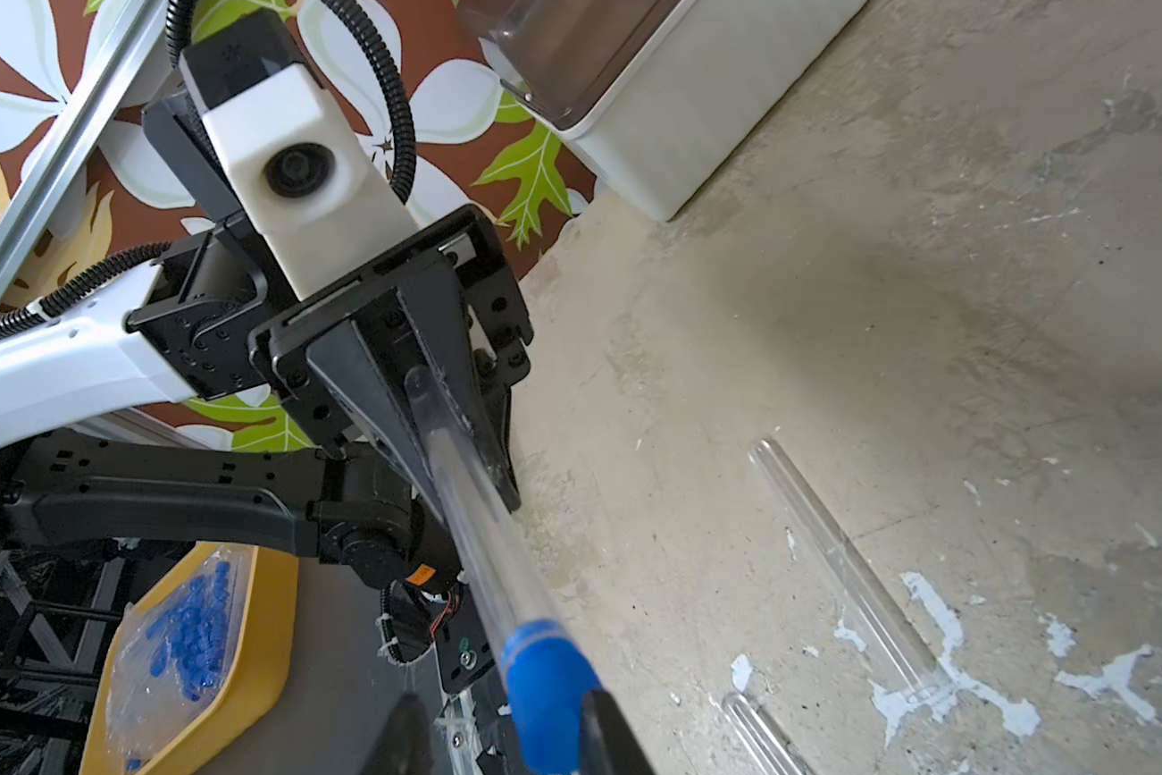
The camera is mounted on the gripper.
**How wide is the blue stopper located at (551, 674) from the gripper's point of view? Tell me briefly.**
The blue stopper located at (551, 674) measures 1.4 cm across.

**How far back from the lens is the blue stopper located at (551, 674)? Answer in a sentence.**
Relative to the camera, the blue stopper located at (551, 674) sits at a depth of 9.6 cm.

